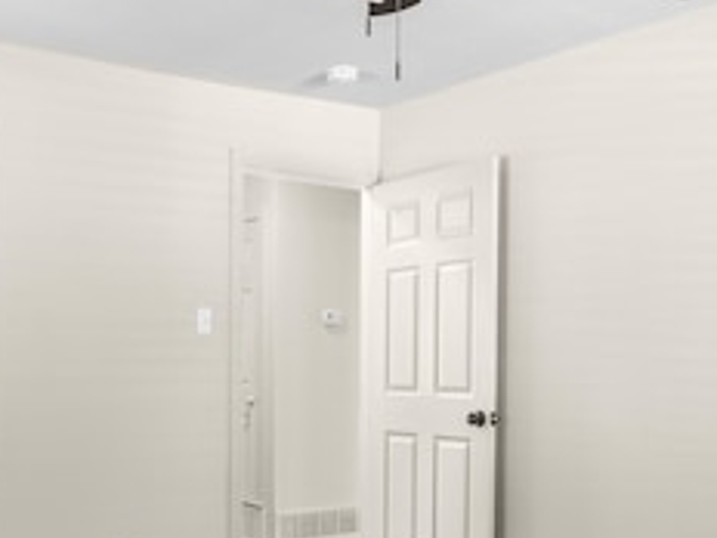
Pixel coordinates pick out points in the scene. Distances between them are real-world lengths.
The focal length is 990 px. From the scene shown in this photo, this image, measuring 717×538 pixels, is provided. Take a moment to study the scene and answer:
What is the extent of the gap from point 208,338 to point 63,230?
0.82m

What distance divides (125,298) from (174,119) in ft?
2.71

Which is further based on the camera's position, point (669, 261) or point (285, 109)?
point (285, 109)

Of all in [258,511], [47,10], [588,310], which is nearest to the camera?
[47,10]

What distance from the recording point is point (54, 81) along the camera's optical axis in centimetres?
396

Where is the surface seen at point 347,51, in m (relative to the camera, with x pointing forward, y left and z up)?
(4.11, 0.07, 0.85)

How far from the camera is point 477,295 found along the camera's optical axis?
173 inches

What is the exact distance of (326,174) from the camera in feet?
15.9

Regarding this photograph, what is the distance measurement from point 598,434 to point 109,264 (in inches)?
81.8

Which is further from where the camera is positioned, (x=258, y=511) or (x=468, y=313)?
(x=258, y=511)

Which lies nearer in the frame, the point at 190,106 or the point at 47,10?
the point at 47,10

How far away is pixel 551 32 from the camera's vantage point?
4026 mm

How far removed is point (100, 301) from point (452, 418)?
5.33 feet

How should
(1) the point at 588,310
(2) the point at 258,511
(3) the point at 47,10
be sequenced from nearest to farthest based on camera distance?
(3) the point at 47,10 < (1) the point at 588,310 < (2) the point at 258,511

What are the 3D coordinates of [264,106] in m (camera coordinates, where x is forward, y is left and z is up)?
(4.64, 0.45, 0.73)

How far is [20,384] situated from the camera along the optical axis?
12.2ft

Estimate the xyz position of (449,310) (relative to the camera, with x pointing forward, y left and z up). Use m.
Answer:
(4.53, -0.38, -0.20)

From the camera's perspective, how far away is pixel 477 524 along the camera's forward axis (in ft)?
14.0

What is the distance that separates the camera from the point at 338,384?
6.13 metres

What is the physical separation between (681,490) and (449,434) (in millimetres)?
1015

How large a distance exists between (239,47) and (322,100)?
90 centimetres

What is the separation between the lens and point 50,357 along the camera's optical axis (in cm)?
384

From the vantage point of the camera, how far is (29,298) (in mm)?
3793
